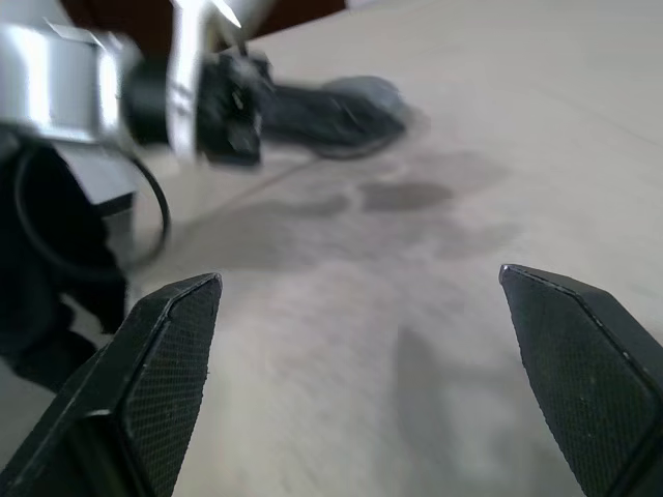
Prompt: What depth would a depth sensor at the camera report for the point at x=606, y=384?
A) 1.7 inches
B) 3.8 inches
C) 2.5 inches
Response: C)

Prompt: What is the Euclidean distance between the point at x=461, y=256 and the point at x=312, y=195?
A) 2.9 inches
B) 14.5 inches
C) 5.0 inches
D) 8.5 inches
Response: C)

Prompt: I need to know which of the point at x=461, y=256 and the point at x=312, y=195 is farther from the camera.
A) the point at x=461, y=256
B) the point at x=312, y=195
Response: B)

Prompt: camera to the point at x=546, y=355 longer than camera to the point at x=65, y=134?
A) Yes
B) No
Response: B)

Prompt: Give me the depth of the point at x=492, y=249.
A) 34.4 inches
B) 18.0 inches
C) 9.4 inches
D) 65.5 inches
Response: C)

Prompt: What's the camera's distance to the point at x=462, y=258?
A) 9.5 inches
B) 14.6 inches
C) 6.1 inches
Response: A)

